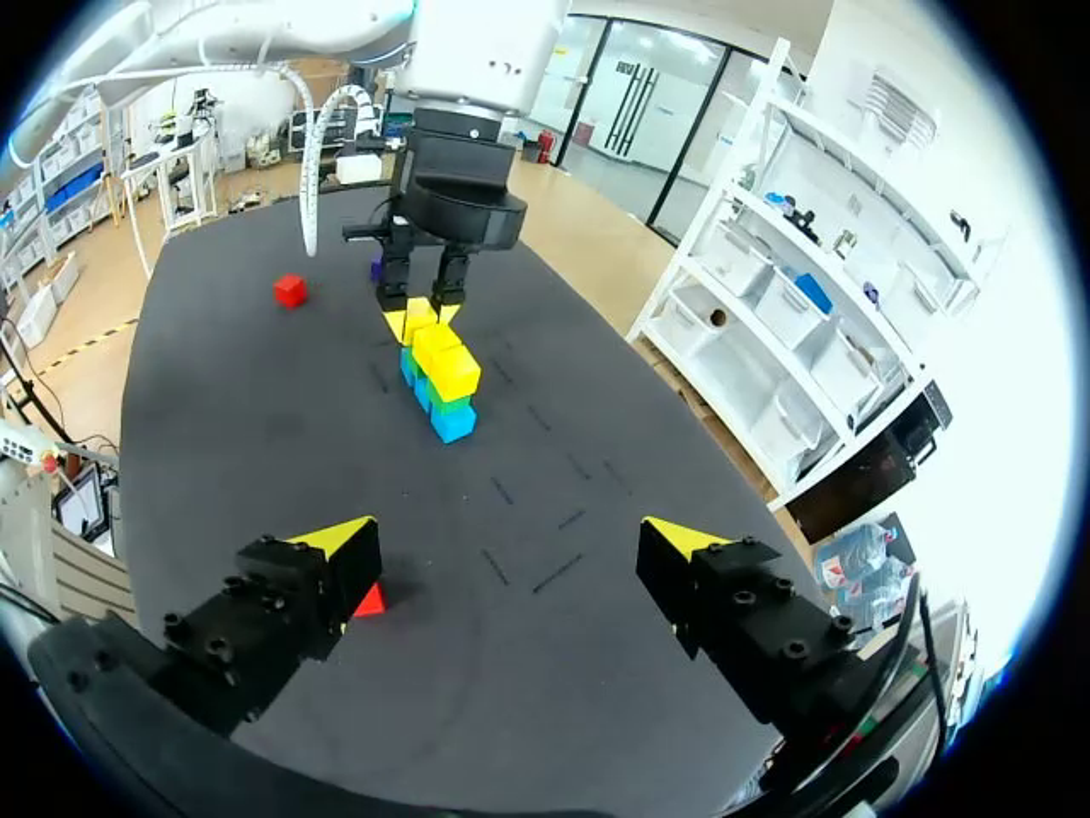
<question>Am I right that the yellow cube at column 455, row 374 is wider than 0.02 meters?</question>
<answer>yes</answer>
